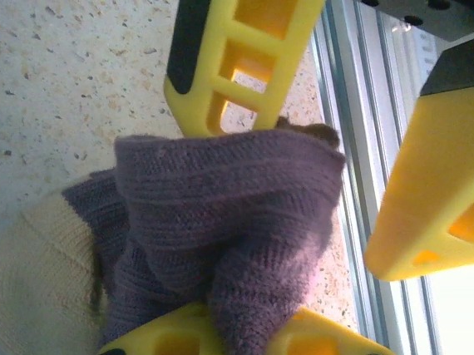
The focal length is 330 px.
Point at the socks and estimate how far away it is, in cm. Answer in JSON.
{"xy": [224, 208], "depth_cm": 7.0}
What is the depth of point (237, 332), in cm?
6.2
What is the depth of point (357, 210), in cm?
23.5
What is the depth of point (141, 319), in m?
0.083
